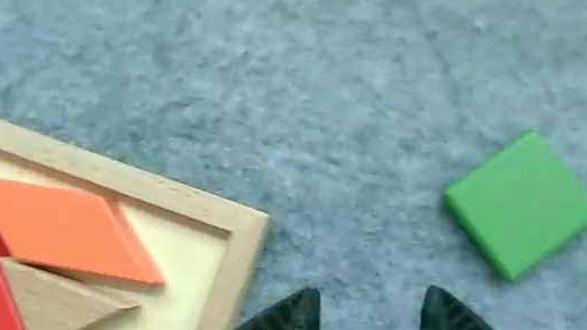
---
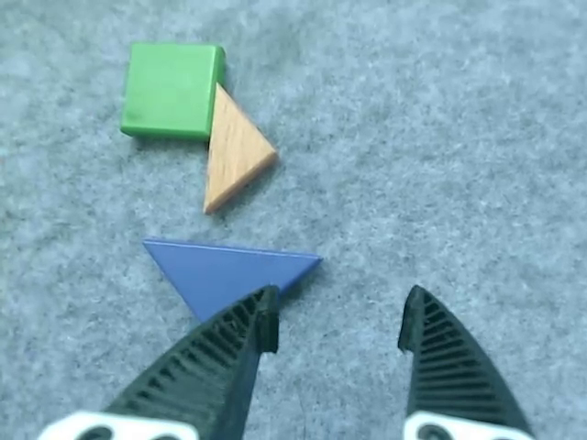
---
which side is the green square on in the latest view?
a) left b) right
a
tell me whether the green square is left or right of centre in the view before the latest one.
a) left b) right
b
